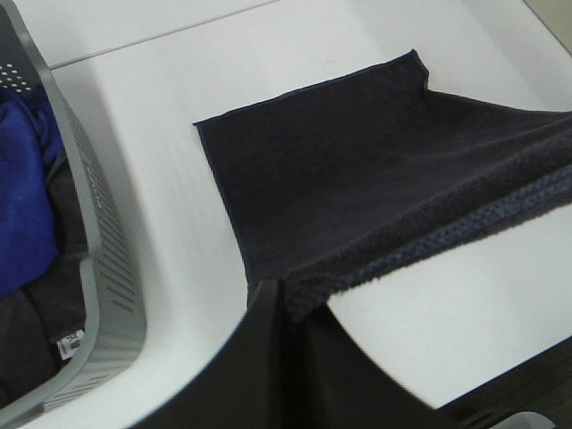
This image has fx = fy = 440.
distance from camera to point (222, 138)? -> Point (222, 138) sits about 56.5 cm away.
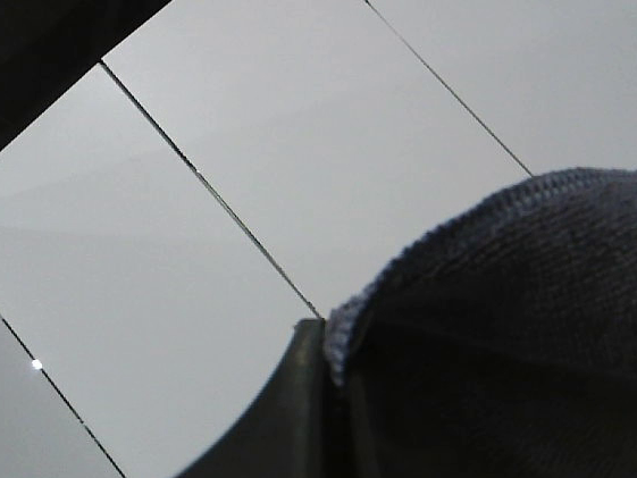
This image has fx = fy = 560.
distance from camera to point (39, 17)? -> Point (39, 17) sits about 210.9 cm away.
